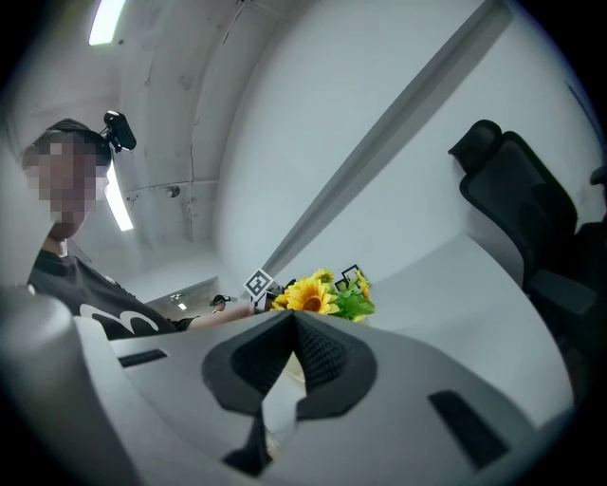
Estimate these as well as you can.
nearest pick (point <249, 131>, point <230, 232>): point <249, 131>
point <249, 131> to point <377, 304> dist (centimeters): 191.8
depth reading for point <181, 192> (centimeters): 178.6
point <377, 304> observed depth (centimeters): 94.1
estimated 3D distance, point <230, 232> to point <323, 149> (centimeters): 172.1
range to point <237, 259> (centimeters): 207.8
